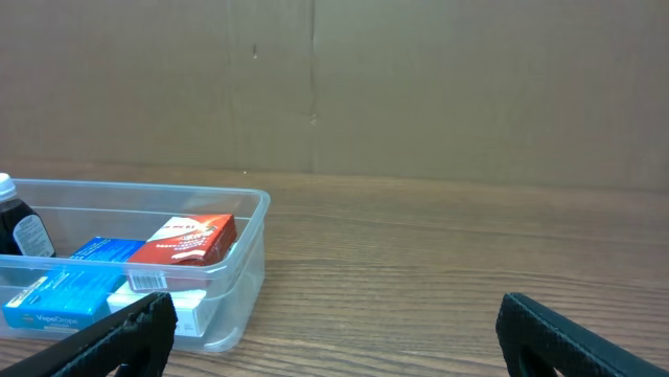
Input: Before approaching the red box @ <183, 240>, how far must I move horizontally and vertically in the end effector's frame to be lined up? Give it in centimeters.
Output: 13.9 cm to the left and 10.5 cm down
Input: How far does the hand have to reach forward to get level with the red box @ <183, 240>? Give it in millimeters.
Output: 194 mm
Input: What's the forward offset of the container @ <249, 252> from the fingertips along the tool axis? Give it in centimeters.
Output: 16.8 cm
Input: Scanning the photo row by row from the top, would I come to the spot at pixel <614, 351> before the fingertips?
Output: no
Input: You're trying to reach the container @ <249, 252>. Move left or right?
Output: left
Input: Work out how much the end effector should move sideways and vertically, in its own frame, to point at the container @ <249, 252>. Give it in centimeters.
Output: 7.1 cm to the left and 10.0 cm down
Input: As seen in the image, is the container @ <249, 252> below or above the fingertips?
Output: above
